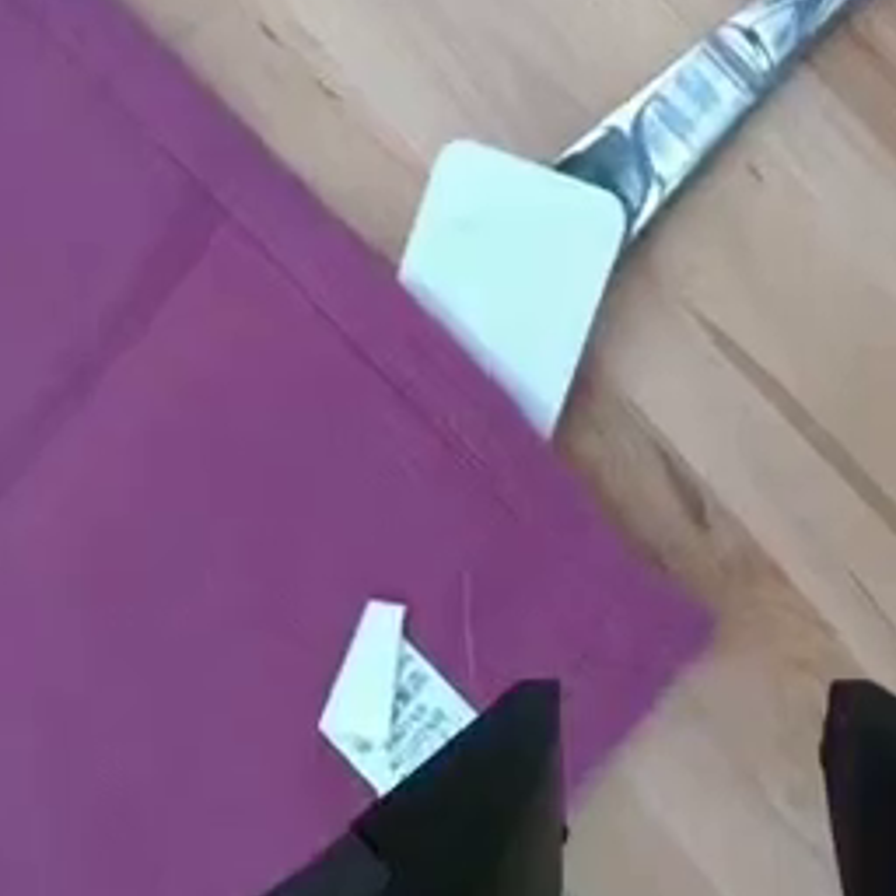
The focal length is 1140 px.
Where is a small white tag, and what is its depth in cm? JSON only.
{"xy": [386, 677], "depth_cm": 20.4}
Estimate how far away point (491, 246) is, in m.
0.19
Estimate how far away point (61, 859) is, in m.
0.22
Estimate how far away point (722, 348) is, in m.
0.19
